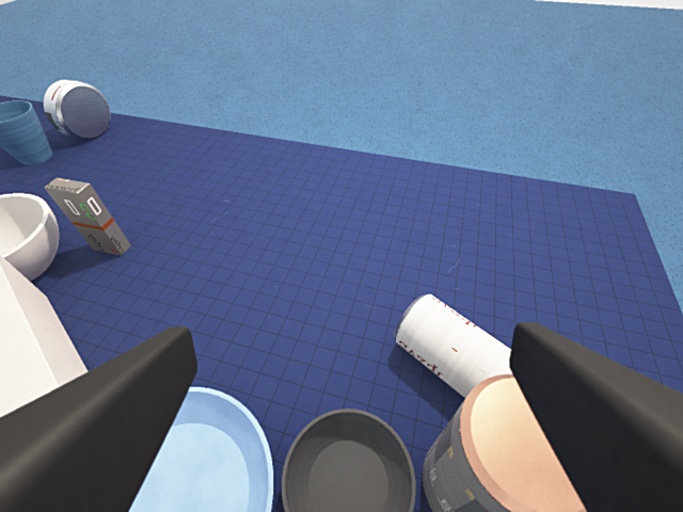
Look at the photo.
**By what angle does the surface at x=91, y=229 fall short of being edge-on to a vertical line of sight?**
0°

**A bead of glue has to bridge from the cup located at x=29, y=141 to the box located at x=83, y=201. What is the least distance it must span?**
0.225 metres

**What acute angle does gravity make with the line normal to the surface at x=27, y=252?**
84°

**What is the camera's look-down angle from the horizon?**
48°

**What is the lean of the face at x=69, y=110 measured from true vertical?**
0°

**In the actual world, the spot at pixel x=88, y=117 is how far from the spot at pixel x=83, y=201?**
0.305 metres

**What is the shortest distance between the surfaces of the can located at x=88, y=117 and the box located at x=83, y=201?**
0.241 metres

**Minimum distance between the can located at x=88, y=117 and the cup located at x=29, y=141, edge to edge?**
0.011 metres

